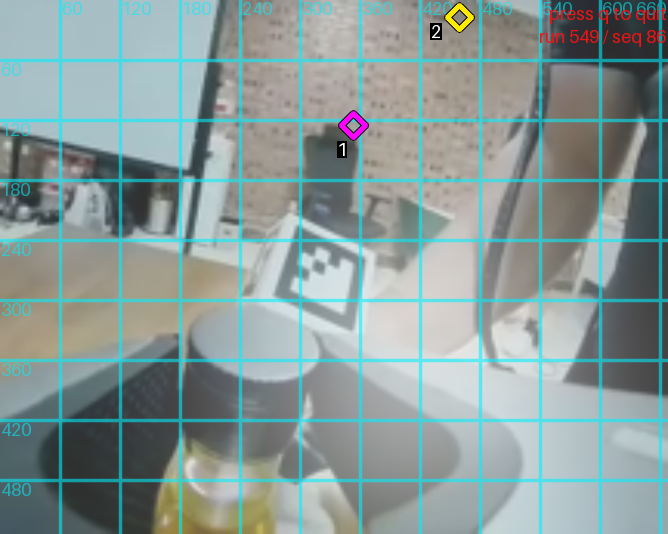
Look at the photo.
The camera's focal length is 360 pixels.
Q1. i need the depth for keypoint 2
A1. 2.73 metres

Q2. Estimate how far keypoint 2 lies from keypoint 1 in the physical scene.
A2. 1.42 metres

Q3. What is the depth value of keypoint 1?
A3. 2.96 metres

